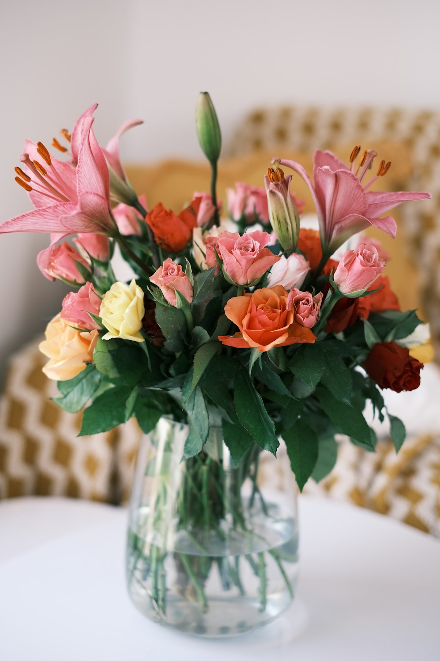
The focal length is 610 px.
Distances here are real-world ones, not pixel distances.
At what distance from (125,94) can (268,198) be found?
6.47 ft

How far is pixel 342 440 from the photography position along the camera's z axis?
1342mm

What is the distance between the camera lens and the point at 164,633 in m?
0.69

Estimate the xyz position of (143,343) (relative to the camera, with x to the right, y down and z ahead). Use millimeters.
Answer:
(-69, 11, 546)

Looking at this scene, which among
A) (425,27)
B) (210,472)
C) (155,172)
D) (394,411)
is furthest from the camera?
(425,27)

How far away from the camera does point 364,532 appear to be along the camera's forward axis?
3.00 ft

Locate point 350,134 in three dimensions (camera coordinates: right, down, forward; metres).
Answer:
(0.45, -0.68, 2.12)

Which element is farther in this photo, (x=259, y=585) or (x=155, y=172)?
(x=155, y=172)

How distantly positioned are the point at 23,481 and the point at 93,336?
2.97 feet

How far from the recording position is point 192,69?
2303 mm

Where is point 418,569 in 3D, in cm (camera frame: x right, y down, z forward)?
(27, 32, 82)

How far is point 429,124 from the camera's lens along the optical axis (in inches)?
80.1

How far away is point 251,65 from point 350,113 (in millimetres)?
434

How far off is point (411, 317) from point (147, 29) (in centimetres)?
205

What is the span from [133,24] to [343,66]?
795mm

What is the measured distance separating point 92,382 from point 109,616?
297mm

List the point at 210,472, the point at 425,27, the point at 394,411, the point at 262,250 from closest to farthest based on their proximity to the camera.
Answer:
the point at 262,250
the point at 210,472
the point at 394,411
the point at 425,27

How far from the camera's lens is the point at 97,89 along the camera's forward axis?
6.58ft

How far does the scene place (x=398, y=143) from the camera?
74.7 inches

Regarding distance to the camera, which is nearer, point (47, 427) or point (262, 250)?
point (262, 250)

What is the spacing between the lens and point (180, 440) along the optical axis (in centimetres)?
66

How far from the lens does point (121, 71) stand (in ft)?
7.35

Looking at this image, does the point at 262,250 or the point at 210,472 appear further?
the point at 210,472
